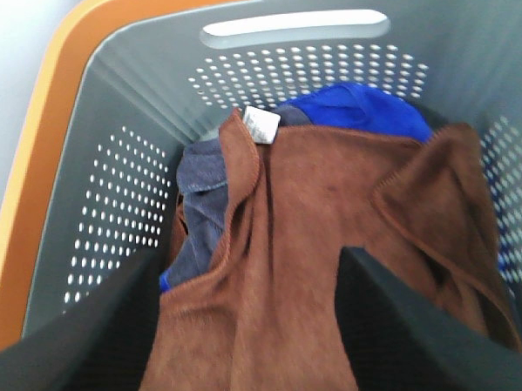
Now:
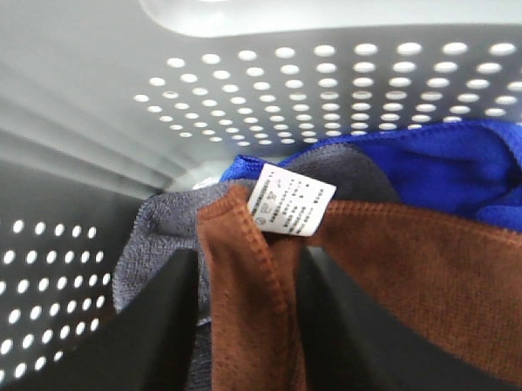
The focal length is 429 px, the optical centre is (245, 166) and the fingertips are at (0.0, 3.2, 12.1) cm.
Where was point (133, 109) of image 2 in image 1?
[187, 86]
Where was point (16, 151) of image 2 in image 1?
[135, 99]
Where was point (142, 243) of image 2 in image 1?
[190, 157]
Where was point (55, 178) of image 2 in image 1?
[149, 118]
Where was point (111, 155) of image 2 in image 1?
[173, 114]
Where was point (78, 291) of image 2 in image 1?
[158, 183]
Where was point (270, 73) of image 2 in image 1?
[246, 63]
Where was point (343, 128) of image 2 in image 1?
[286, 95]
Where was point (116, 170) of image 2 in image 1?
[175, 124]
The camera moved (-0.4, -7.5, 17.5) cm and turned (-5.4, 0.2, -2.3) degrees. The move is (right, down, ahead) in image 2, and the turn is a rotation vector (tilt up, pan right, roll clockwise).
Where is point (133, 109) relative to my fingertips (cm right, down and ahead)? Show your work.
In image 1: (187, 86)
Lens distortion: small
With the camera's turn undone = (187, 86) rotated by (5.4, -0.2, 2.3) degrees = (188, 41)
Shift in y = 41 − 109 = -68 px
Pixels from centre = 41 − 166 = -125 px
Depth = (focal length × move down − pixels from centre × move ahead) ÷ shift = (429 × (-7.5) − (-125) × 17.5) ÷ (-68) = (-3217.5 − (-2187.5)) ÷ (-68) = -1030 ÷ (-68) = 15.1 cm
Right of the camera = (x − centre x) × depth ÷ focal length = (133 − 245) × 15.1 ÷ 429 = -3.9 cm
Down from the camera = (y − centre y) × depth ÷ focal length = (109 − 166) × 15.1 ÷ 429 = -2.0 cm
From the fingertips = (right, down, depth) − fingertips = (-3.9, -2.0, 15.1) − (0.0, 3.2, 12.1) = (-3.9, -5.2, 3.0) cm
Between the fingers? no
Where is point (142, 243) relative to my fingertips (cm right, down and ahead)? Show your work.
In image 1: (190, 157)
Lens distortion: small
With the camera's turn undone = (190, 157) rotated by (5.4, -0.2, 2.3) degrees = (189, 114)
Shift in y = 114 − 243 = -129 px
Pixels from centre = 114 − 166 = -52 px
Depth = (focal length × move down − pixels from centre × move ahead) ÷ shift = (429 × (-7.5) − (-52) × 17.5) ÷ (-129) = (-3217.5 − (-910)) ÷ (-129) = -2307.5 ÷ (-129) = 17.9 cm
Right of the camera = (x − centre x) × depth ÷ focal length = (142 − 245) × 17.9 ÷ 429 = -4.3 cm
Down from the camera = (y − centre y) × depth ÷ focal length = (243 − 166) × 17.9 ÷ 429 = 3.2 cm
From the fingertips = (right, down, depth) − fingertips = (-4.3, 3.2, 17.9) − (0.0, 3.2, 12.1) = (-4.3, 0.0, 5.8) cm
Between the fingers? no
